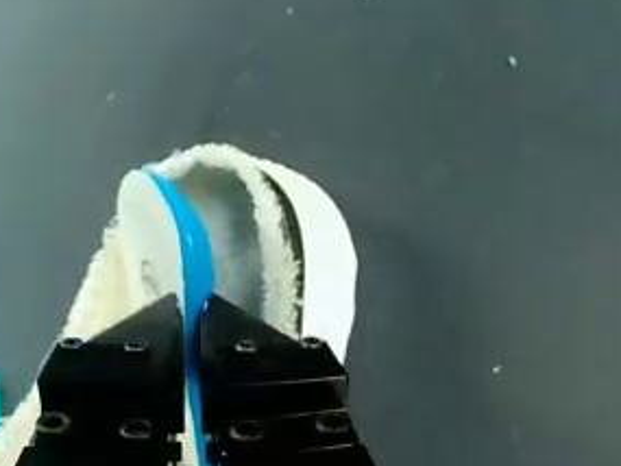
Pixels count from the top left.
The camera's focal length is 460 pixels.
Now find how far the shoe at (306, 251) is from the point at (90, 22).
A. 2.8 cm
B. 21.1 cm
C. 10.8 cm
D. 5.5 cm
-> B
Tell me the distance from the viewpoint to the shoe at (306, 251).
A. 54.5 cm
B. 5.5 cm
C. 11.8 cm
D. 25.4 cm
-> C
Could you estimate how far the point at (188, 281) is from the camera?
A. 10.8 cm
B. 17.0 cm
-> A
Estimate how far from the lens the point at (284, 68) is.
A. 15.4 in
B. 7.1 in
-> B
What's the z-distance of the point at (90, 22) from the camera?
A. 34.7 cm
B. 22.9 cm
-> B
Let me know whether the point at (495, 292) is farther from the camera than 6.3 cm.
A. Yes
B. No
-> A
